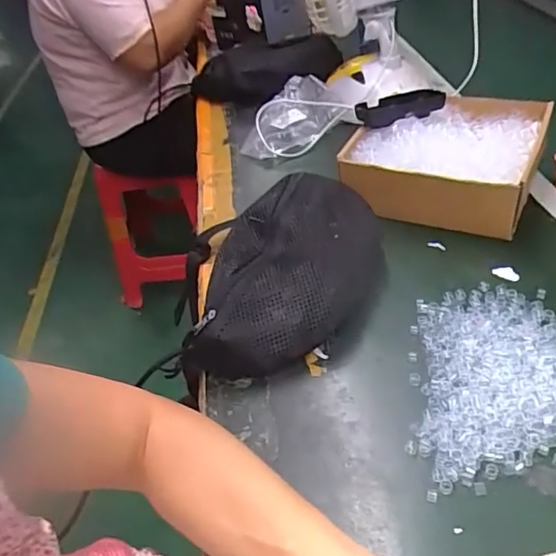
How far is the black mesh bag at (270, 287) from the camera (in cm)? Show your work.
Endpoints: (327, 177), (229, 379)
Physical size ≈ 23.0 cm
Apparent size = √((327 − 229)² + (379 − 177)²) = 225 px
Focal length ≈ 540 px
Distance from the camera = focal length × physical size / apparent size = 540 × 23.0 / 225 = 55.2 cm
